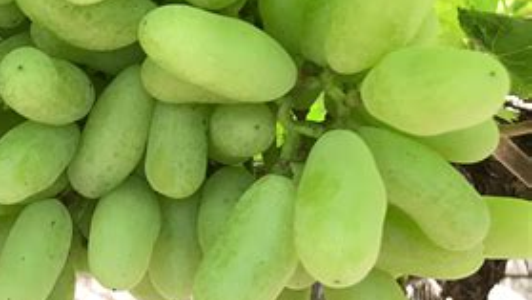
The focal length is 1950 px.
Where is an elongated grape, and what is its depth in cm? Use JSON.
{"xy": [218, 52], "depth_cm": 36.2}
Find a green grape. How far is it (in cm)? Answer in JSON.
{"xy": [248, 260], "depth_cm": 36.0}
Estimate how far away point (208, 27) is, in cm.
36.4
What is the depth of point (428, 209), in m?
0.367
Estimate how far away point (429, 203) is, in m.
0.366
